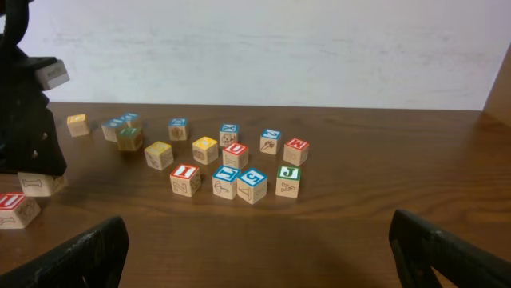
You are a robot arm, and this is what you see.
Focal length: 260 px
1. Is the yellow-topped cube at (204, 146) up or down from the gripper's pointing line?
down
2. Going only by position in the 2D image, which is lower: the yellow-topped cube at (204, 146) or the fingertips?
the fingertips
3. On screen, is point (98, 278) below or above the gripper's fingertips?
below
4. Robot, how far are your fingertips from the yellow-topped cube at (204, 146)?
0.315 metres
